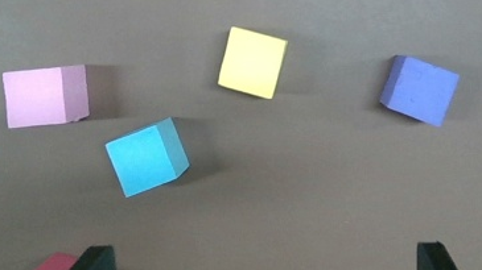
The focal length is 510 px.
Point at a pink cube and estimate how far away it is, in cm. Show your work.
Location: (41, 95)
Endpoints: (43, 68), (48, 124)
Span in pixels = sqrt((48 - 43)^2 + (124 - 68)^2) = 56 px
Real span: about 5.8 cm
Distance = focal length * real span / span in pixels = 510 * 5.8 / 56 = 52.8 cm
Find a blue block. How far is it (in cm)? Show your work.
Location: (420, 87)
Endpoints: (409, 115), (429, 63)
Span in pixels = sqrt((429 - 409)^2 + (115 - 63)^2) = 56 px
Real span: about 5.7 cm
Distance = focal length * real span / span in pixels = 510 * 5.7 / 56 = 51.9 cm
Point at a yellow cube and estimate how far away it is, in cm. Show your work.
Location: (252, 61)
Endpoints: (244, 91), (260, 32)
Span in pixels = sqrt((260 - 244)^2 + (91 - 32)^2) = 61 px
Real span: about 6.2 cm
Distance = focal length * real span / span in pixels = 510 * 6.2 / 61 = 51.8 cm
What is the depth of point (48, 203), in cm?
59.4
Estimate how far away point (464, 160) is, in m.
0.592
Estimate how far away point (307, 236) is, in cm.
59.5
